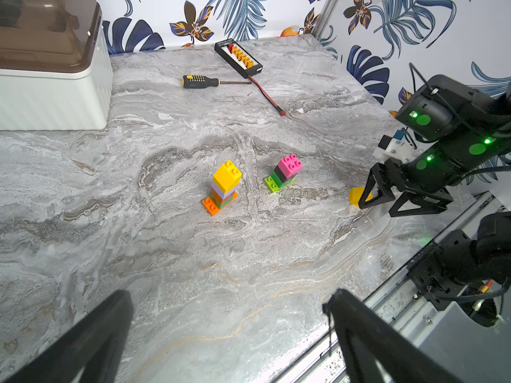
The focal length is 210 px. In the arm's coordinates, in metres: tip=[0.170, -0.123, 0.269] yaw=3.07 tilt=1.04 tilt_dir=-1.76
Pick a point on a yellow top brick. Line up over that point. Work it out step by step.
Yellow top brick: pixel (227, 177)
Spot straight below the gripper: (197, 317)
Offset right in the image: about 0.025 m
Offset up in the image: about 0.171 m
Image right, in the arm's axes = (cos(yaw), sin(yaw)) = (cos(3.07), sin(3.07)) = (-0.997, 0.072)
Image up, in the arm's axes = (-sin(yaw), cos(yaw)) = (-0.072, -0.997)
Move = offset right * image right + offset up * image up = 0.025 * (-0.997, 0.072) + 0.171 * (-0.072, -0.997) = (-0.037, -0.169) m
Goal = tip + move = (0.170, -0.123) + (-0.037, -0.169) = (0.133, -0.292) m
Distance to move = sqrt((-0.037)^2 + (-0.169)^2) = 0.173 m
Lined up to begin with (within 0.02 m)? 0.173 >= 0.02, so no
